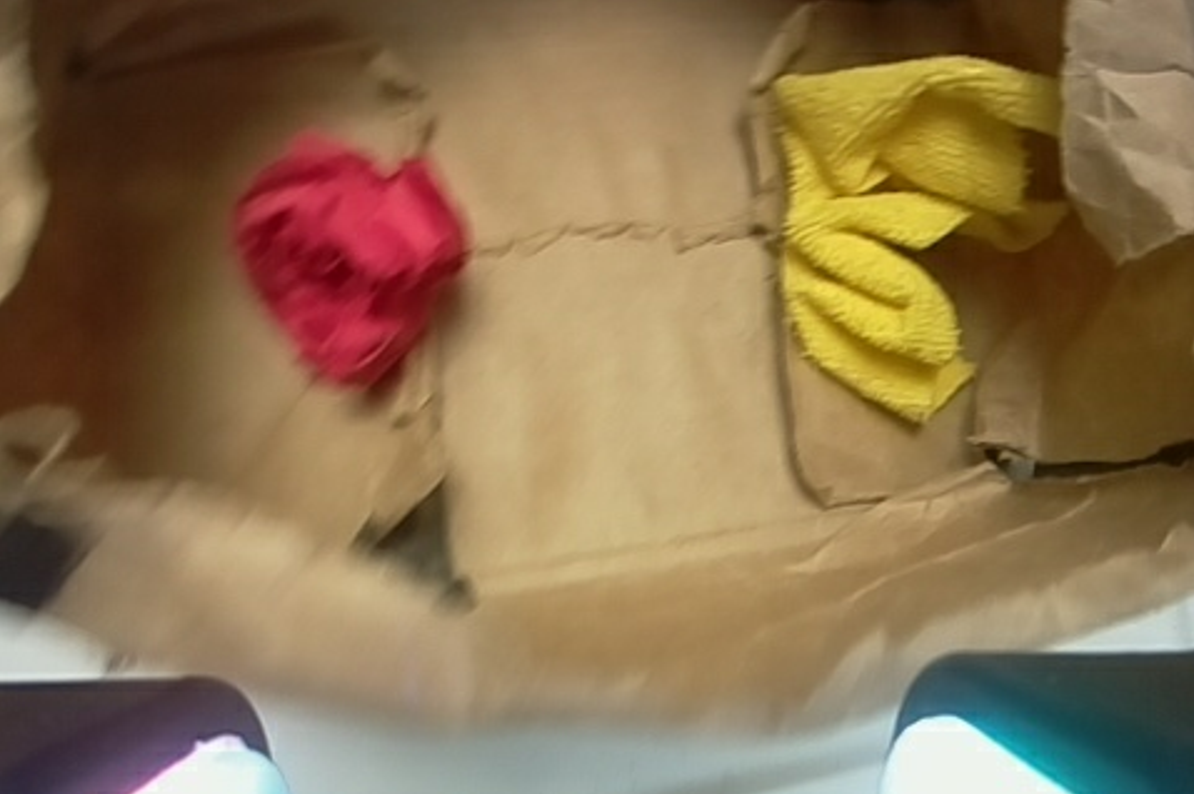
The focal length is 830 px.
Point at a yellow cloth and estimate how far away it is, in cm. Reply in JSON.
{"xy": [905, 151], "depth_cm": 20.6}
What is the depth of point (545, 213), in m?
0.240
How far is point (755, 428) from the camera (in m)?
0.238
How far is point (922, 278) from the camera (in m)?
0.207
